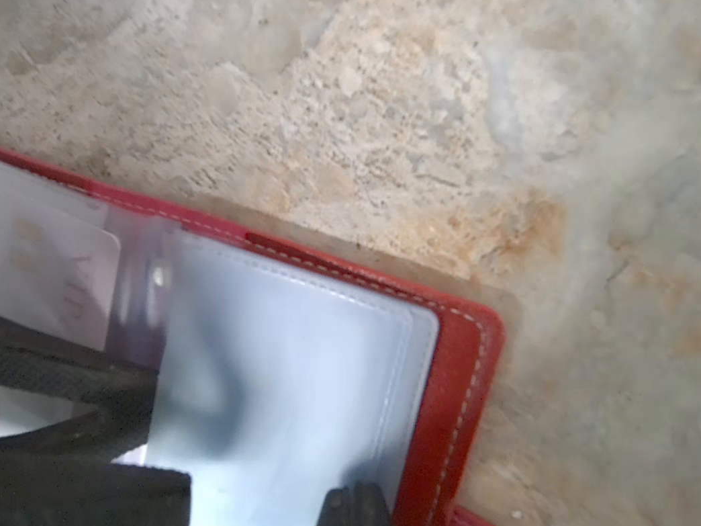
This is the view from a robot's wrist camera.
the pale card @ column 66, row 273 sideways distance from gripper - left: 7.5 centimetres
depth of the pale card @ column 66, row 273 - 12.2 centimetres
